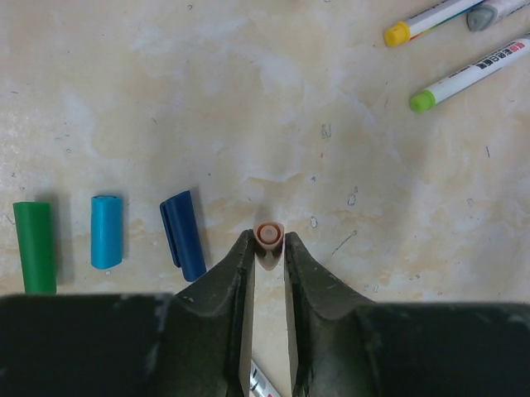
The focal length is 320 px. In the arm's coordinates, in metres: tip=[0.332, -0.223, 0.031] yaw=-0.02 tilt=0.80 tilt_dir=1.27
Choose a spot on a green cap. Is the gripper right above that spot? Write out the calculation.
Green cap: at (424, 101)
Where the gripper would land: (271, 240)
Error right in the image: about 0.083 m
Error up in the image: about 0.067 m
Image right, in the arm's axes = (cos(yaw), sin(yaw)) = (cos(-0.02), sin(-0.02)) = (1.000, -0.020)
Image up, in the arm's axes = (-sin(yaw), cos(yaw)) = (0.020, 1.000)
Move = error right * image right + error up * image up = 0.083 * (1.000, -0.020) + 0.067 * (0.020, 1.000) = (0.084, 0.065) m
Goal = tip + move = (0.332, -0.223) + (0.084, 0.065) = (0.416, -0.158) m
Distance to move = sqrt(0.084^2 + 0.065^2) = 0.106 m
Lined up (within 0.02 m)? 0.106 >= 0.02, so no
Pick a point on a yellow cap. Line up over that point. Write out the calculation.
Yellow cap: at (398, 35)
Where the gripper would land: (271, 240)
Error right in the image: about 0.065 m
Error up in the image: about 0.096 m
Image right, in the arm's axes = (cos(yaw), sin(yaw)) = (cos(-0.02), sin(-0.02)) = (1.000, -0.020)
Image up, in the arm's axes = (-sin(yaw), cos(yaw)) = (0.020, 1.000)
Move = error right * image right + error up * image up = 0.065 * (1.000, -0.020) + 0.096 * (0.020, 1.000) = (0.067, 0.095) m
Goal = tip + move = (0.332, -0.223) + (0.067, 0.095) = (0.399, -0.128) m
Distance to move = sqrt(0.067^2 + 0.095^2) = 0.116 m
Lined up before moving (within 0.02 m)? 0.116 >= 0.02, so no
